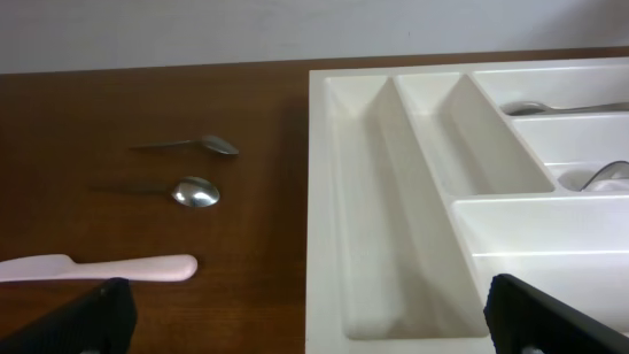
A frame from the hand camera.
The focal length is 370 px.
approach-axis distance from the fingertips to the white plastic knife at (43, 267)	14 cm
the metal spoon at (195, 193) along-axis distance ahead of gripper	21 cm
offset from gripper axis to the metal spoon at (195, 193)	10 cm left / 9 cm down
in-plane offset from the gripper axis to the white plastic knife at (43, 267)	20 cm left / 12 cm down
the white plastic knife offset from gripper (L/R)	20 cm left
